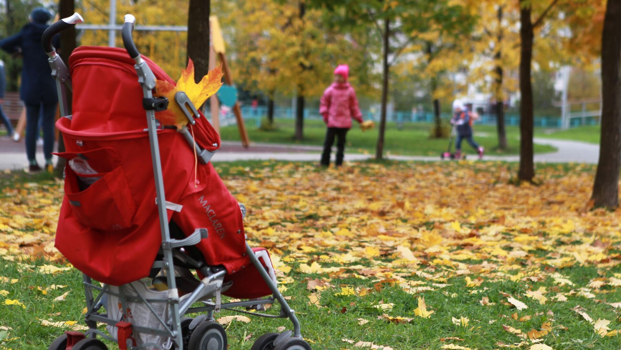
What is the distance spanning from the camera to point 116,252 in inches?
86.8

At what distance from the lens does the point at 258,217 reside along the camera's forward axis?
5914 millimetres

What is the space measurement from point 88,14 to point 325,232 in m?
17.4

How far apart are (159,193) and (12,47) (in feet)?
22.4

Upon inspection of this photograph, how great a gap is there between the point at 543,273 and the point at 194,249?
2.80 m

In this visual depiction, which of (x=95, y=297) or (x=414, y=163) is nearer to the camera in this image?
(x=95, y=297)

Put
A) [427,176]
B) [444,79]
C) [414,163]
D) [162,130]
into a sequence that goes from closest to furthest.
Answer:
[162,130] → [427,176] → [414,163] → [444,79]

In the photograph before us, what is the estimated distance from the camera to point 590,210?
731 cm

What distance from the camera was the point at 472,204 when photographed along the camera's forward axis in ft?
24.7

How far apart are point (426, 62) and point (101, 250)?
83.8 ft

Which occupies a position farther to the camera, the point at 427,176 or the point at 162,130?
the point at 427,176

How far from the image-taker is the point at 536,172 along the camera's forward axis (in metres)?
11.9

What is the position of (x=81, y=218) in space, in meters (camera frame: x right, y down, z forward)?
(-0.82, 0.16, 2.23)

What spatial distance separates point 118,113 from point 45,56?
6.31 m

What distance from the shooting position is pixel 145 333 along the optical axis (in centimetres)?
232

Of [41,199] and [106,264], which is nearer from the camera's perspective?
[106,264]

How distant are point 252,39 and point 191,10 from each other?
1810cm

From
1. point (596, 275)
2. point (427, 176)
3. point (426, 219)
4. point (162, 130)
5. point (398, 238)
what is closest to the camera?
point (162, 130)

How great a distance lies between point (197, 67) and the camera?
6203mm

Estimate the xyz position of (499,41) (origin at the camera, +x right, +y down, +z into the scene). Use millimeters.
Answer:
(6470, -4555, 21234)

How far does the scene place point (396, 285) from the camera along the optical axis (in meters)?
3.78

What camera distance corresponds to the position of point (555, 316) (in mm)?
3398

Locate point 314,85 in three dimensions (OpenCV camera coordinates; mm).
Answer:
(129, -3110, 21500)
